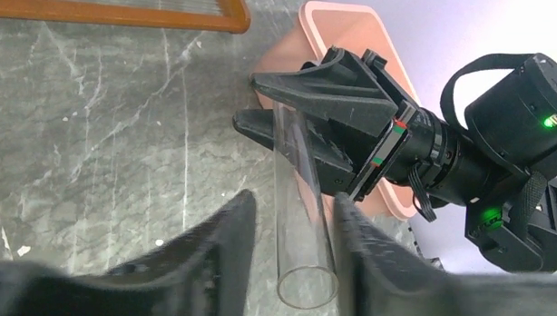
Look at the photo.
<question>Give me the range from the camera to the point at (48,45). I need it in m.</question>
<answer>0.389 m</answer>
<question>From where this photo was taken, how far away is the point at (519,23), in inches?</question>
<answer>23.9 in</answer>
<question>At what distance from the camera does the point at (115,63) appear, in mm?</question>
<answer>432 mm</answer>
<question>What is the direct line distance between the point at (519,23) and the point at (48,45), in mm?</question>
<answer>663 mm</answer>
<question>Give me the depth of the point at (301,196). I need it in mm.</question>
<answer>144 mm</answer>
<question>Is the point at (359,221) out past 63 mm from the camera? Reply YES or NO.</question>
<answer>YES</answer>
